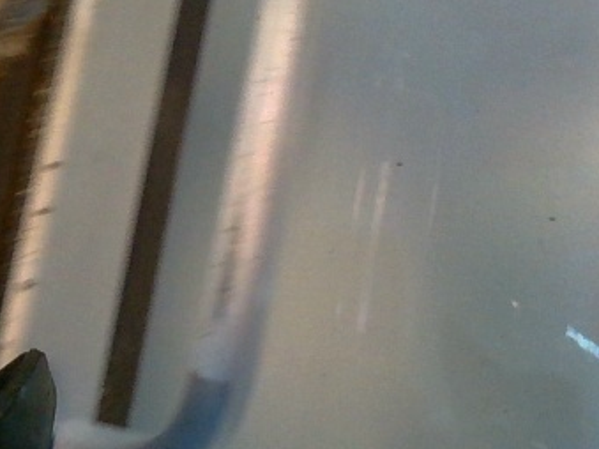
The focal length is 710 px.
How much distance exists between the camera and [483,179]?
272mm

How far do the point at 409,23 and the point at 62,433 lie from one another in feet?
0.762

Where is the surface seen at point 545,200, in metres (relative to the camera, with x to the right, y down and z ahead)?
(0.090, -0.009, 0.264)

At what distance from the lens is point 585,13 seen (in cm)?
27.3

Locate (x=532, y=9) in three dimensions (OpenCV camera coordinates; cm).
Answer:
(9.1, -8.4, 27.9)

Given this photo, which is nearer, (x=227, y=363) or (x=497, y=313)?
(x=227, y=363)

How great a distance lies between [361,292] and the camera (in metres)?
0.277

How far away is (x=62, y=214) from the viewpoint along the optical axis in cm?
10.5

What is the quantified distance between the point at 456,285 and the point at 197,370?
0.179 m

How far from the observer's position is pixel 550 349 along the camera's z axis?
0.830ft

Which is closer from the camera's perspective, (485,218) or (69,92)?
(69,92)

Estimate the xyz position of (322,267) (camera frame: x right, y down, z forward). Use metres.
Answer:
(0.009, 0.017, 0.283)

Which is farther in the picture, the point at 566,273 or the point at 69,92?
the point at 566,273

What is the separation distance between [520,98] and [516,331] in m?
0.089

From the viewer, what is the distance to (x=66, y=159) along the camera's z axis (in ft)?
0.340

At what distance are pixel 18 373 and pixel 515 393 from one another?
20.4cm

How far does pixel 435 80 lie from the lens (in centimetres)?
28.5

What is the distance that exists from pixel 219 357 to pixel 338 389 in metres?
0.176

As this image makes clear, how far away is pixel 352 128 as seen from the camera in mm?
291

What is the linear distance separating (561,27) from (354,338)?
0.143 metres

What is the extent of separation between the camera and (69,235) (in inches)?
4.21
